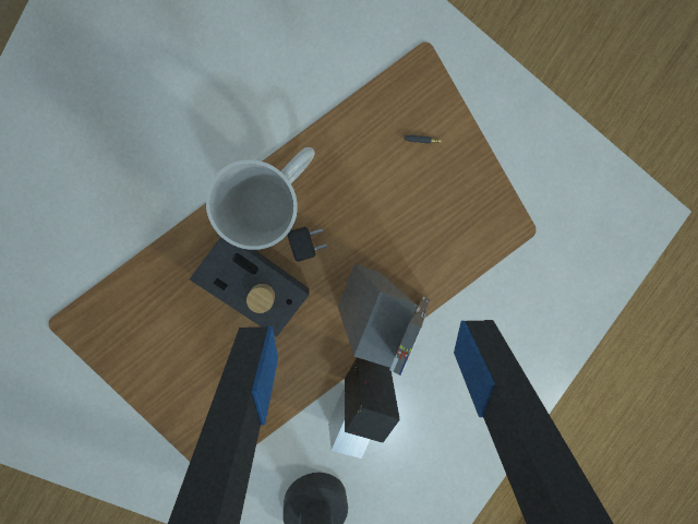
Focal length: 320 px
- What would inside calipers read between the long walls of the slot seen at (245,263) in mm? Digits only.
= 11
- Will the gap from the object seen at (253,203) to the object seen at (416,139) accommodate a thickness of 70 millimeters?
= yep
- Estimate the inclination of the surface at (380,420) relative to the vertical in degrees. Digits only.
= 73
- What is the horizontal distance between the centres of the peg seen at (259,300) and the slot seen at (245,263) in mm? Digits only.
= 41
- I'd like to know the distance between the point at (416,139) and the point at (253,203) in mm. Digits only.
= 209
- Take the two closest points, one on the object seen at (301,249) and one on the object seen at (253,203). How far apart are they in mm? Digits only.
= 6
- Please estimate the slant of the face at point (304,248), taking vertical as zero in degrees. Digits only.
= 88
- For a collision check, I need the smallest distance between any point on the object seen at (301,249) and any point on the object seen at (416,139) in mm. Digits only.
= 147
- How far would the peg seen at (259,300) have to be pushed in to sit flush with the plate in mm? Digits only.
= 20
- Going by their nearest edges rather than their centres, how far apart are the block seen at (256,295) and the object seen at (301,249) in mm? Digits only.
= 20
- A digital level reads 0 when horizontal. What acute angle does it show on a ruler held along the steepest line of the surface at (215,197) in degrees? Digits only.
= 88
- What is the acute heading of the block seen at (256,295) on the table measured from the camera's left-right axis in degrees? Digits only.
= 38
